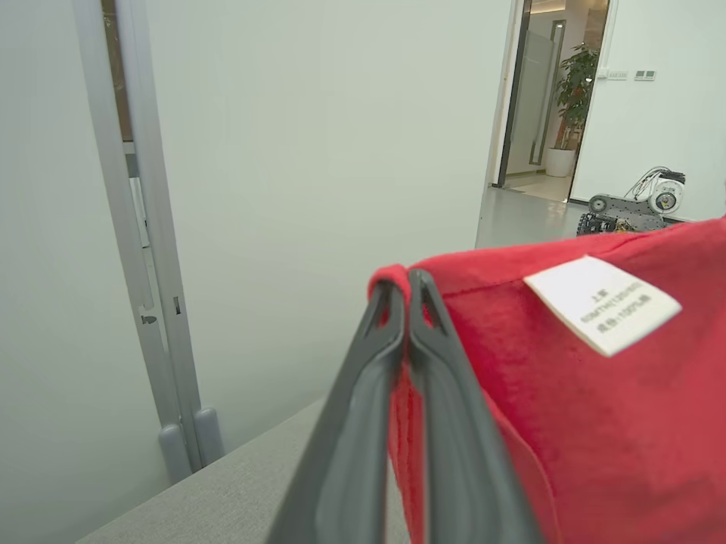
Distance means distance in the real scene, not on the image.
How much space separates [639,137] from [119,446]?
408.9 centimetres

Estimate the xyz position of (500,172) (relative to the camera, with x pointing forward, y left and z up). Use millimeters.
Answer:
(4228, -1644, 1192)

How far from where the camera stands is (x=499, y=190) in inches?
166.59

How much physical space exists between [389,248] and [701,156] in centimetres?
337.8

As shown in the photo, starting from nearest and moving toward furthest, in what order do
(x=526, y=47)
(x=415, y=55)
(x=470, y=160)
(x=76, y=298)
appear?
1. (x=76, y=298)
2. (x=415, y=55)
3. (x=470, y=160)
4. (x=526, y=47)

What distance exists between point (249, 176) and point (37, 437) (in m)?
0.545

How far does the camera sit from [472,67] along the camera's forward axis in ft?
3.258

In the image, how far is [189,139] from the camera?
1.999ft

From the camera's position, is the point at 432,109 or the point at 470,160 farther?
the point at 470,160

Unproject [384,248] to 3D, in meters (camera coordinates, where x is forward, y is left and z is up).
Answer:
(1.007, -0.062, 0.065)

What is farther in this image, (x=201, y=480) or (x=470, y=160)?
(x=470, y=160)

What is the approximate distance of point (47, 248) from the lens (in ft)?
1.757

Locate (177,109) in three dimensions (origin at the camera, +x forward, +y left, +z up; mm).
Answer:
(583, 288, 254)

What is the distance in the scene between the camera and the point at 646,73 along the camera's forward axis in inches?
113.96

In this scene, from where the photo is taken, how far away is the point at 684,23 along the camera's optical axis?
2.608 meters

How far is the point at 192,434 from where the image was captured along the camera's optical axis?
796 mm

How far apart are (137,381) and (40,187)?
356 millimetres

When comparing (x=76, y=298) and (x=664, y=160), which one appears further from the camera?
(x=664, y=160)

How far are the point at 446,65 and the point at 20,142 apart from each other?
879 mm

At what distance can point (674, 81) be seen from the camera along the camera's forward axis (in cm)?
276.4

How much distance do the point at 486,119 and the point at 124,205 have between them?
0.986 m

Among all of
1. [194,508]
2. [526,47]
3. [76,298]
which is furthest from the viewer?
[526,47]

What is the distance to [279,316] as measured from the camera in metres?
0.849
